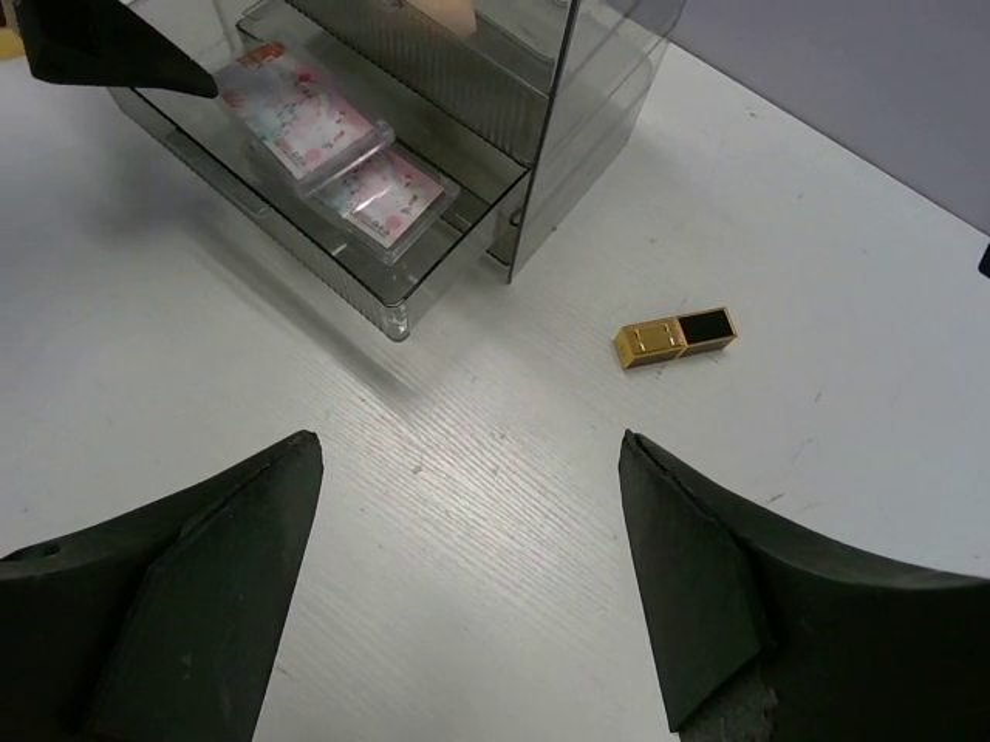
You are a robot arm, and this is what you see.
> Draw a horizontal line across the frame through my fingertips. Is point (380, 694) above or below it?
below
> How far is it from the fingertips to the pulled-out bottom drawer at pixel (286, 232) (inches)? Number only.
8.7
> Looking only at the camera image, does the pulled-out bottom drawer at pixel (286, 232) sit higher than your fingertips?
yes
